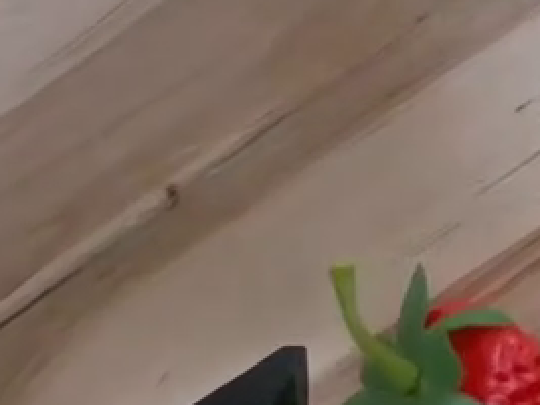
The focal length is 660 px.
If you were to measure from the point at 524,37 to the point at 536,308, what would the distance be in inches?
1.90

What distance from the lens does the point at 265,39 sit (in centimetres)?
11.3

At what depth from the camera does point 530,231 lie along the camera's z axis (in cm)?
11.2

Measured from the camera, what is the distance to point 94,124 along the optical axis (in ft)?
0.390

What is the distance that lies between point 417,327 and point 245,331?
0.032m

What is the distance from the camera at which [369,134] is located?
11.3 cm

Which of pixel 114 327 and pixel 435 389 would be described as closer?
pixel 435 389

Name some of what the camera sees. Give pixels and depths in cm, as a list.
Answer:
- little red strawberry (486, 399): 9.5 cm

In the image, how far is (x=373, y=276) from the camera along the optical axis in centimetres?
11.7

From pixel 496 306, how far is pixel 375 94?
0.044 meters

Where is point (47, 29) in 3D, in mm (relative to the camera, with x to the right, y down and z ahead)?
(-35, -27, 117)

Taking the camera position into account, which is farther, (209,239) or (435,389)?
(209,239)

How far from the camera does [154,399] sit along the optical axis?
0.126 metres

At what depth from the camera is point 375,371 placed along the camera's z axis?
0.110 metres

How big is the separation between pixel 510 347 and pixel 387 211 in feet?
0.105

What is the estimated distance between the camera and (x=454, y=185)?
112 millimetres

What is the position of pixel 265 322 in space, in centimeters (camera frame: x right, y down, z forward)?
(0.0, 2.2, 12.1)
